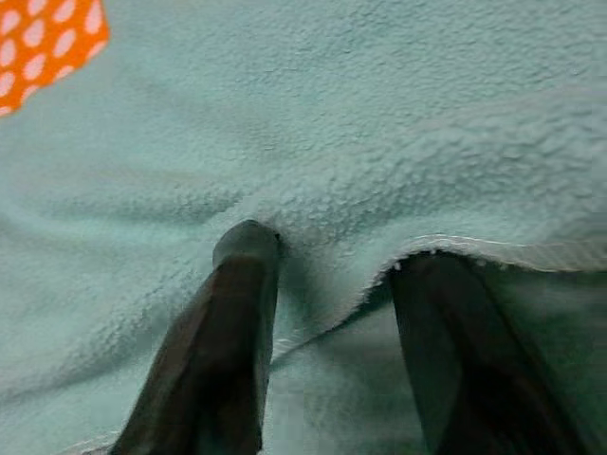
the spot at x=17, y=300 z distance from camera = 15.7 cm.
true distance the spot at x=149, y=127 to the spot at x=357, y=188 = 9.8 cm.
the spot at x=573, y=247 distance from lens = 7.4 cm.
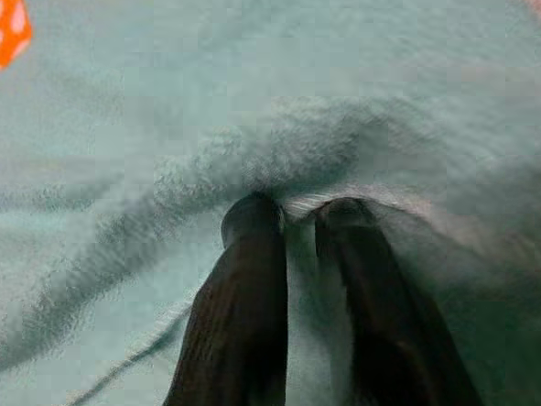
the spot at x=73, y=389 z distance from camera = 11.9 cm.
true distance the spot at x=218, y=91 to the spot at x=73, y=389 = 10.3 cm.
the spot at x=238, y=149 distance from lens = 9.2 cm.
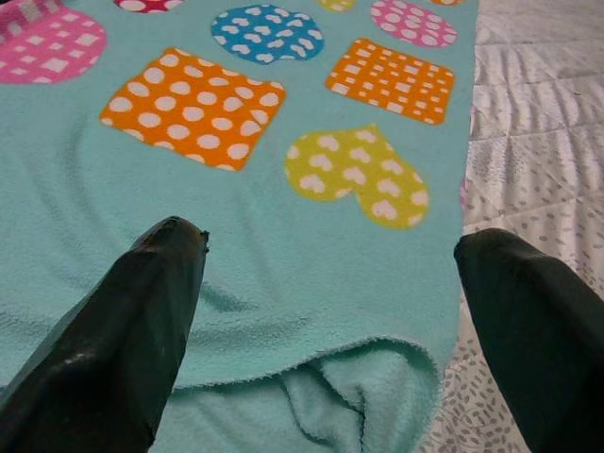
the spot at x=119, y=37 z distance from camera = 40.7 cm.
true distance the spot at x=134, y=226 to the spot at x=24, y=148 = 11.5 cm.
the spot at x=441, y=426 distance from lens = 23.0 cm.
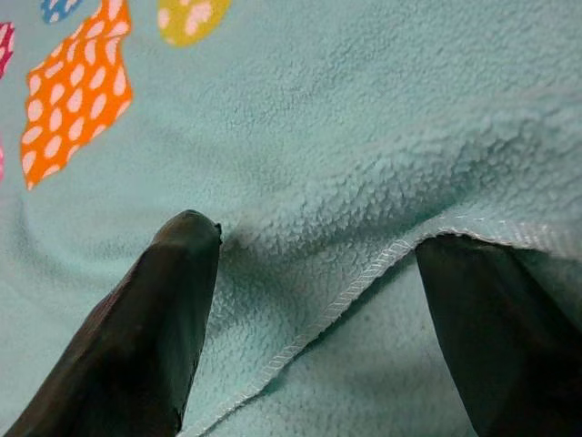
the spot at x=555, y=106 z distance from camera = 7.0 cm.
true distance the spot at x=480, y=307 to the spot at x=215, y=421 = 9.4 cm.
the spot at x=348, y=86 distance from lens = 12.0 cm.
